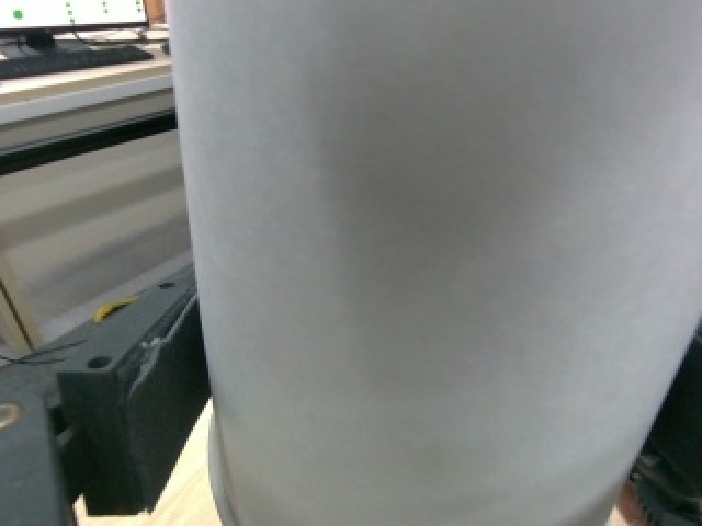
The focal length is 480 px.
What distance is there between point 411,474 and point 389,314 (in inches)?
0.93

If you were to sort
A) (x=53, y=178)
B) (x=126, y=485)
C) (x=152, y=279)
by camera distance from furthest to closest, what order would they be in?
(x=152, y=279) → (x=53, y=178) → (x=126, y=485)

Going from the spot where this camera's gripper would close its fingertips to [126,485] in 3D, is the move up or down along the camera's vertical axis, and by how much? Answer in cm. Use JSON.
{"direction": "down", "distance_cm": 2.4}

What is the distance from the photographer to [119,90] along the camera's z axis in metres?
1.371

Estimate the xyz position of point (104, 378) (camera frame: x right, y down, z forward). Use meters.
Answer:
(-0.032, 0.015, 0.062)

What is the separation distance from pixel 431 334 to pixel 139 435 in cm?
4.5

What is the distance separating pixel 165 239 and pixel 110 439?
2138mm

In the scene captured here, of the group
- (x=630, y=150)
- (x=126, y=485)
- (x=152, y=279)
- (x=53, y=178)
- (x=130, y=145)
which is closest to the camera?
(x=630, y=150)

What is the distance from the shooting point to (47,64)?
1376 millimetres

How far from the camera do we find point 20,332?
4.669 ft

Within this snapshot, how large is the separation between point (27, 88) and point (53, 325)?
29.65 inches

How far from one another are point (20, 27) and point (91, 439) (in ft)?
5.915

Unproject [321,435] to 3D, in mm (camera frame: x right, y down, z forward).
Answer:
(-4, 22, 61)

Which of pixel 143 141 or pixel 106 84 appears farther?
pixel 143 141

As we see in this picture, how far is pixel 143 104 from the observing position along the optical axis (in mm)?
1456

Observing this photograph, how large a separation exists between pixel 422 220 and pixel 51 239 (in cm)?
163.4

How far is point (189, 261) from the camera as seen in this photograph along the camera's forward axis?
194.9 cm

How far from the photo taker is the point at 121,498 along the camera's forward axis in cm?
6.9

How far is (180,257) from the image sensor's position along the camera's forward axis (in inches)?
77.45

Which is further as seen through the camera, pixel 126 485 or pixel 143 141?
pixel 143 141

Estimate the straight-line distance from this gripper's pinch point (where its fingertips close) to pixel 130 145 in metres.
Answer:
1.625

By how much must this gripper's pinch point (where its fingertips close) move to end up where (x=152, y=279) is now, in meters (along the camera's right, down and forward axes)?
(-0.769, 0.055, 1.718)

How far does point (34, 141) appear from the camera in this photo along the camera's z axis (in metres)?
0.908

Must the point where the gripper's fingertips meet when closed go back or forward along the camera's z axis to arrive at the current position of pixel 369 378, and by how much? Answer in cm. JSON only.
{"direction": "back", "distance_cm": 5.9}

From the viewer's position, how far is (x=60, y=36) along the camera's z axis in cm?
157.3

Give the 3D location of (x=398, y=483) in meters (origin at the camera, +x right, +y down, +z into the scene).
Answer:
(0.006, 0.028, 0.061)

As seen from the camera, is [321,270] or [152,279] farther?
[152,279]
